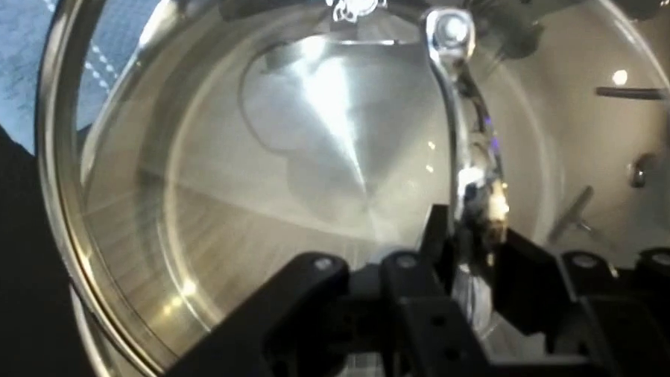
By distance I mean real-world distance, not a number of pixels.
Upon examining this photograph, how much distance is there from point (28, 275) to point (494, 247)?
27.5 cm

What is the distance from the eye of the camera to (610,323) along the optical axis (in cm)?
9.5

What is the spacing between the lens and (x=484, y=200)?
0.14 metres

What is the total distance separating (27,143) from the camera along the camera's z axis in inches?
11.62

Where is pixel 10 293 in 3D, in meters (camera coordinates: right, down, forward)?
(-0.181, 0.059, 0.314)

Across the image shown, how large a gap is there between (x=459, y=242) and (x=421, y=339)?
6.0 cm

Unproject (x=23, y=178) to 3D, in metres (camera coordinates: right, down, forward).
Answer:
(-0.167, -0.005, 0.301)

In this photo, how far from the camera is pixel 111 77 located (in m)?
0.29

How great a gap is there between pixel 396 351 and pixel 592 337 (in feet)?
0.13

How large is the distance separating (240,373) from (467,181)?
0.268 ft

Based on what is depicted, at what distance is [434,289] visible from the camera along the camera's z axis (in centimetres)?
11.2

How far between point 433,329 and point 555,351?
0.02m

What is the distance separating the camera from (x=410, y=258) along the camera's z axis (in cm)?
12.8

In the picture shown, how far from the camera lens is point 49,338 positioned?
1.056 ft

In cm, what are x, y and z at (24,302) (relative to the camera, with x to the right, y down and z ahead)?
(-17.5, 6.5, 31.6)

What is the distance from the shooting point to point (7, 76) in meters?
0.29

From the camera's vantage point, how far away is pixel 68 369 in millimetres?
327

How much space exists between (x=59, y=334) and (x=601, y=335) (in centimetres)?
31.3
